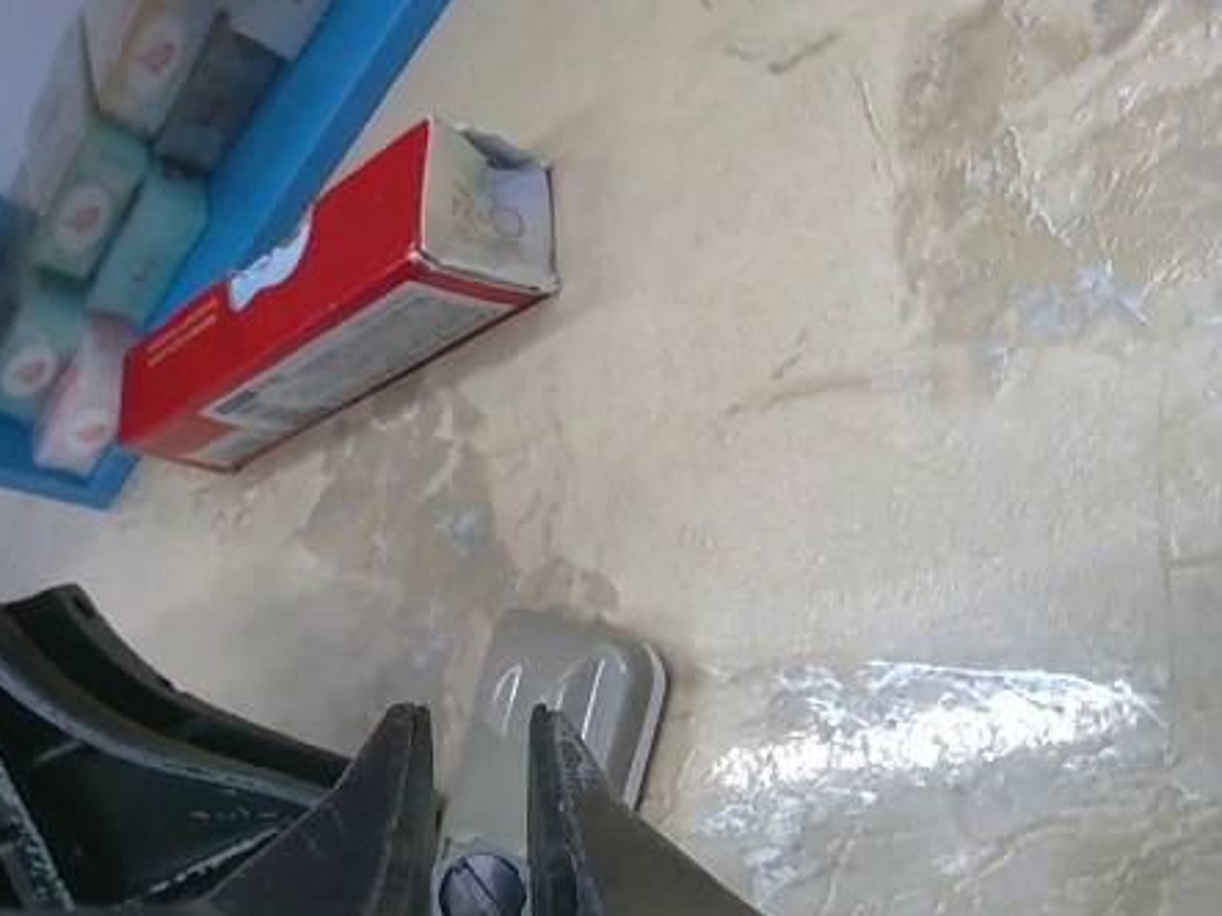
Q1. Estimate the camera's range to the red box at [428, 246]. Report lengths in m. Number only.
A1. 0.26

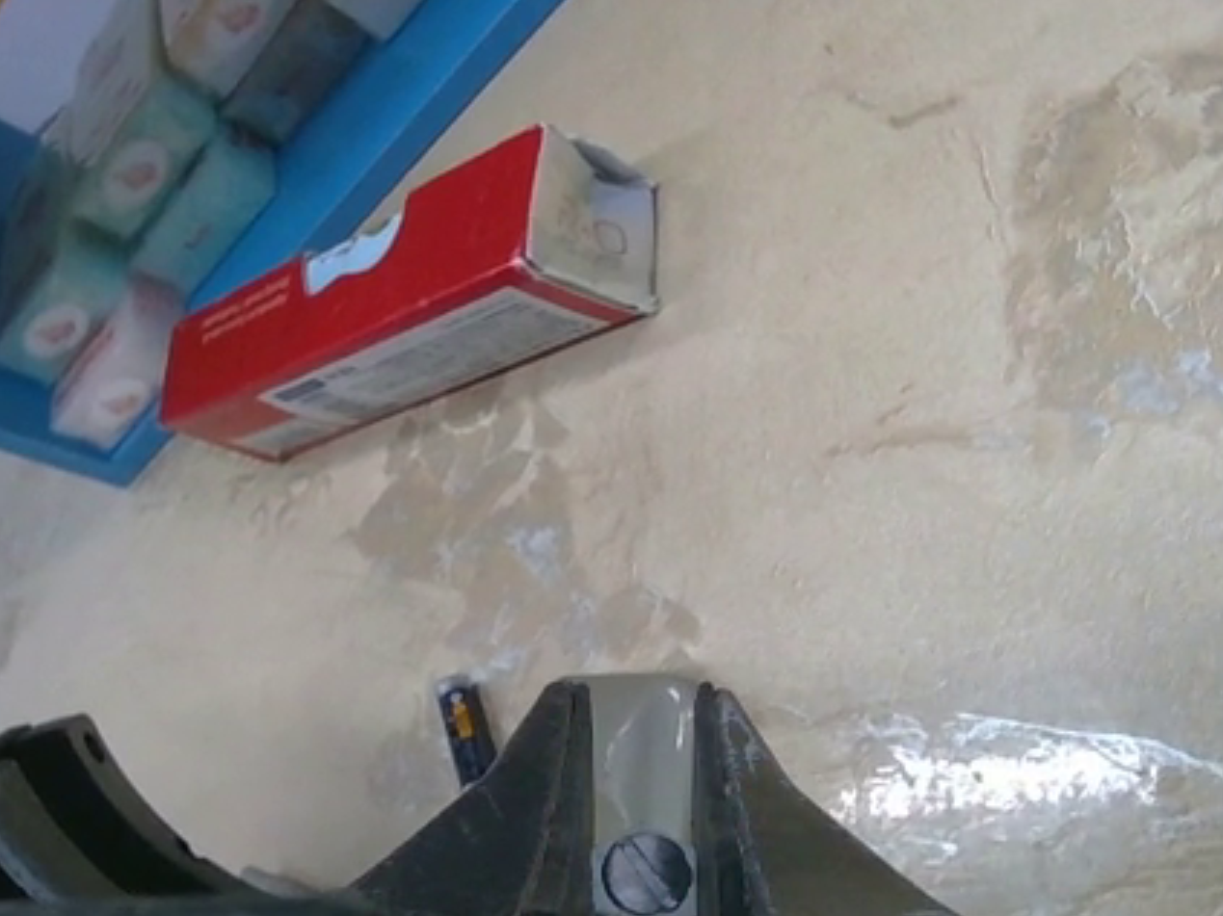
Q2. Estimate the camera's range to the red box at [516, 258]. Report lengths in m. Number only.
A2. 0.27

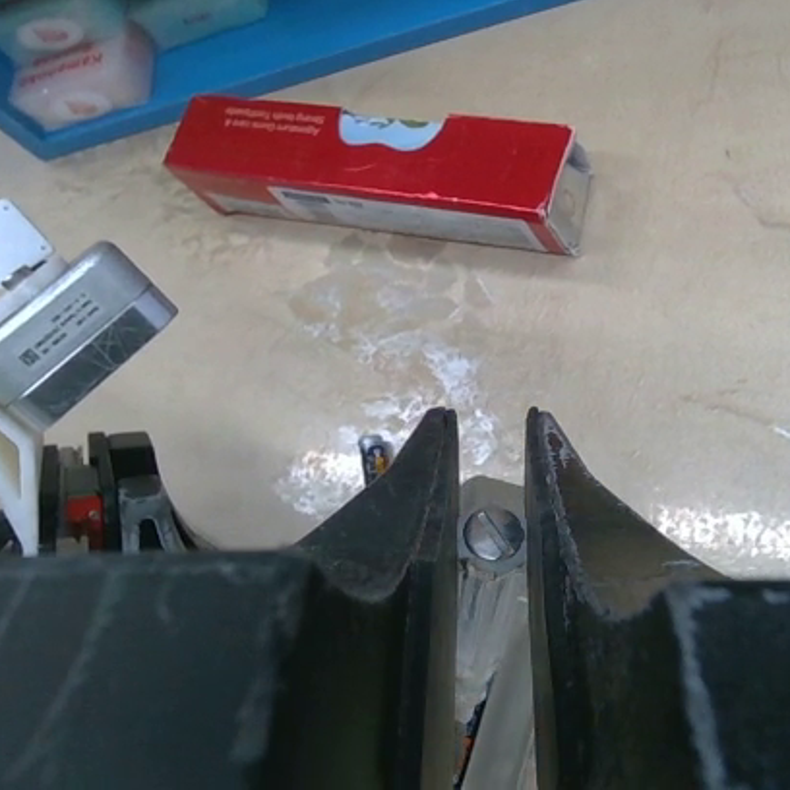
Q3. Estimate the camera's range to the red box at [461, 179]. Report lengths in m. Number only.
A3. 0.29

